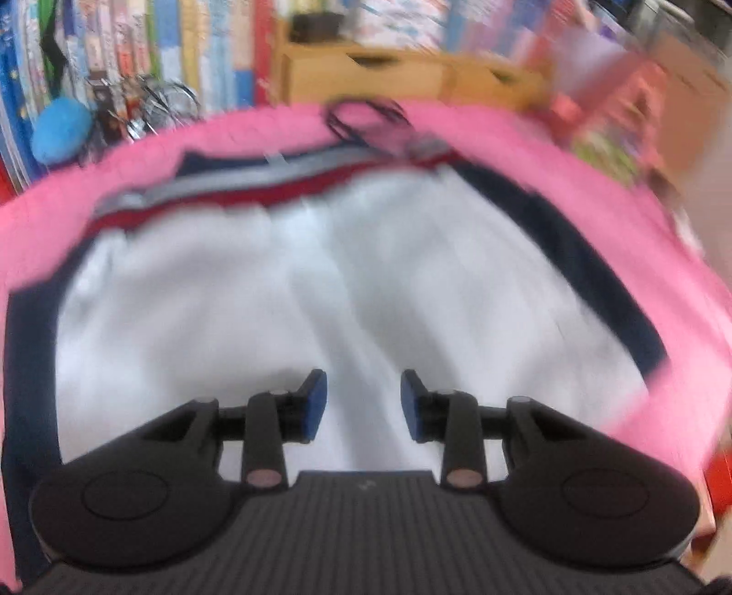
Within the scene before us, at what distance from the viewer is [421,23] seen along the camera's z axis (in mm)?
335

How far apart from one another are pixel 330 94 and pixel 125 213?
0.965 ft

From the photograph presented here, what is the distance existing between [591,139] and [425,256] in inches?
16.94

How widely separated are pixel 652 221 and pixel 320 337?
54.7cm

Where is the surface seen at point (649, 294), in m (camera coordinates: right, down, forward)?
(0.327, -0.004, 0.296)

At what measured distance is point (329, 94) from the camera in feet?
1.226

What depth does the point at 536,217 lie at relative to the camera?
0.259 meters

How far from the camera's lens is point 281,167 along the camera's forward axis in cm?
24.5

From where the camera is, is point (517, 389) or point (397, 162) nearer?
point (517, 389)

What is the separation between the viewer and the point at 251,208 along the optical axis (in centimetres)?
21.9

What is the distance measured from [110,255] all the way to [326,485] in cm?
19.8

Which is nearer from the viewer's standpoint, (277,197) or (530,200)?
(277,197)

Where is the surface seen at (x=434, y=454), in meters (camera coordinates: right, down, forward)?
(0.034, 0.079, 0.156)

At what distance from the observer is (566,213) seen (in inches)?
13.55

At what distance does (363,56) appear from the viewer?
34.8 centimetres

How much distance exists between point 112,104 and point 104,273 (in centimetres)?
26.4

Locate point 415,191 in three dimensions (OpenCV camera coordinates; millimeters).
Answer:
(33, -73, 225)

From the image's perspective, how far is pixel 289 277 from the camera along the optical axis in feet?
0.666

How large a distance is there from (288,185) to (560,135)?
1.480 ft

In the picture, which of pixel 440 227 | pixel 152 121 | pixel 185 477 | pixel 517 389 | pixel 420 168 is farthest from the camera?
pixel 152 121

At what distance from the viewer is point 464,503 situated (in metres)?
0.052

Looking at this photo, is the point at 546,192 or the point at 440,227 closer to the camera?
the point at 440,227

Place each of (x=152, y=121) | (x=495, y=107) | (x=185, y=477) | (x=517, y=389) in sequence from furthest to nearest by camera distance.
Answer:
(x=495, y=107) > (x=152, y=121) > (x=517, y=389) > (x=185, y=477)
